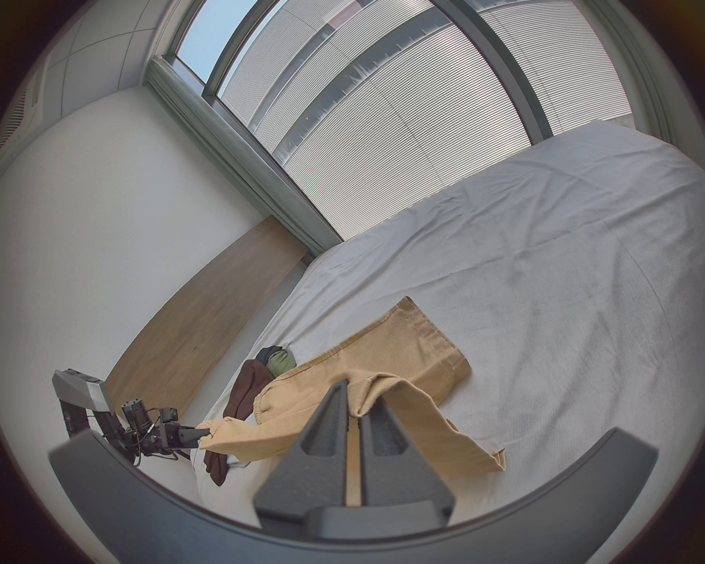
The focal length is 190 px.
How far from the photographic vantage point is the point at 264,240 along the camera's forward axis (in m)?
1.211

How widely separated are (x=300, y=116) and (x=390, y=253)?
1031mm

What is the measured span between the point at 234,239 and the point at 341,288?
2.936 ft

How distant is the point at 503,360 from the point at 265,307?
1139mm

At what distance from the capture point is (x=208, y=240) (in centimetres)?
98.7

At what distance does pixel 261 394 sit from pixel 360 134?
48.68 inches

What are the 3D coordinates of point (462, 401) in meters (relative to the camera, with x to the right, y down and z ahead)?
(0.142, 0.153, 0.200)

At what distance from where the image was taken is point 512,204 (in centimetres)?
39.1

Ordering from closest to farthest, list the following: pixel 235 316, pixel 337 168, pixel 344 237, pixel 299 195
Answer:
pixel 235 316 → pixel 337 168 → pixel 299 195 → pixel 344 237

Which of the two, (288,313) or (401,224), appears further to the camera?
(288,313)

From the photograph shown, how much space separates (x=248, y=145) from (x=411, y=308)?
1.396 metres

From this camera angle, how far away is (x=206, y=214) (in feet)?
3.319

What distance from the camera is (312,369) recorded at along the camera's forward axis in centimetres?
44.4

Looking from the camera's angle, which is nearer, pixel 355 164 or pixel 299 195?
pixel 355 164

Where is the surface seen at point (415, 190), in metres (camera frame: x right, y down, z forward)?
(0.363, -0.530, 1.000)

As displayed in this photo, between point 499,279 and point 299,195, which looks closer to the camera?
point 499,279

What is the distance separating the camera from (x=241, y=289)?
1000mm

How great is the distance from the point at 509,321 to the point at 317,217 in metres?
1.225

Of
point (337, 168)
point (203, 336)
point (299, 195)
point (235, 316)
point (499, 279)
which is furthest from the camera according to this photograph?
point (299, 195)

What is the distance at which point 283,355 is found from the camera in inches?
21.38

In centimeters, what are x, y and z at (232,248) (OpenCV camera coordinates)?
(-72.5, -20.6, 103.6)

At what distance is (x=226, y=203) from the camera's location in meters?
1.138

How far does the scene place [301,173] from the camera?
1158mm
